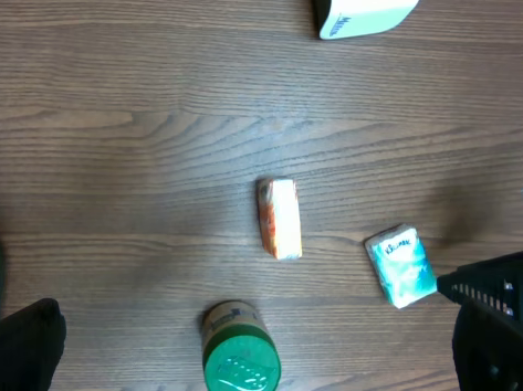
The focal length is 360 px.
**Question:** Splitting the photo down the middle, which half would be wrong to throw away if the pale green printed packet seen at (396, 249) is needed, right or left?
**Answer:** right

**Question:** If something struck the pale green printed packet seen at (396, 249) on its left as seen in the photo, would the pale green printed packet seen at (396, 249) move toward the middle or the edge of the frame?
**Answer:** the edge

